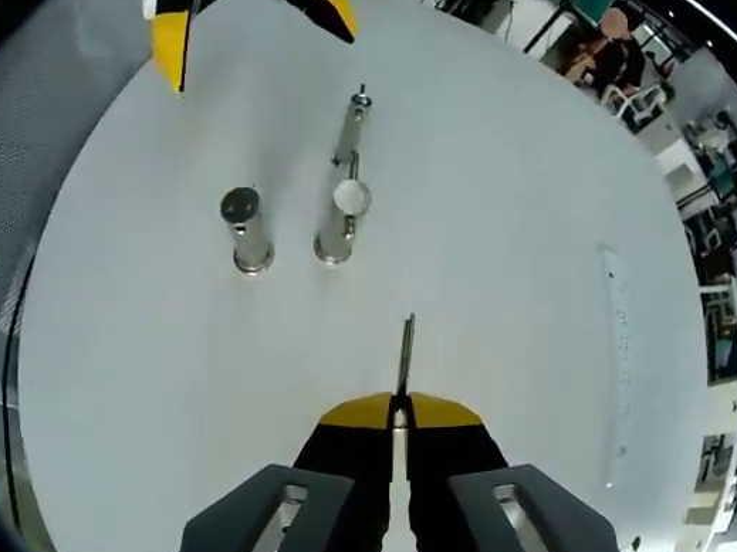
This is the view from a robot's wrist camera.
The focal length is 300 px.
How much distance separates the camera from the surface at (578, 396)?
Roughly 218 mm.
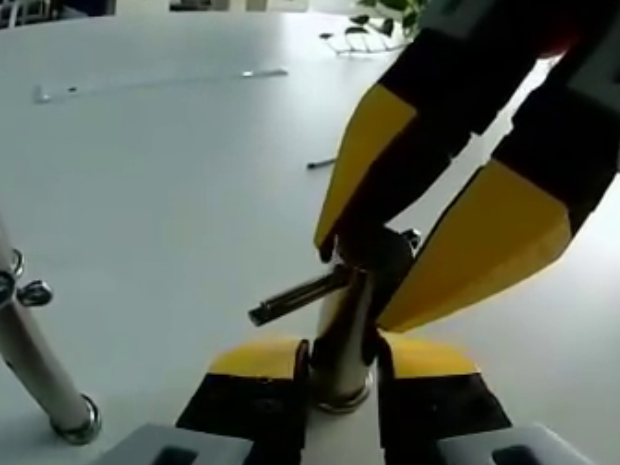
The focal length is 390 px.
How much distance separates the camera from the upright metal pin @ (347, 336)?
Roughly 101 mm.
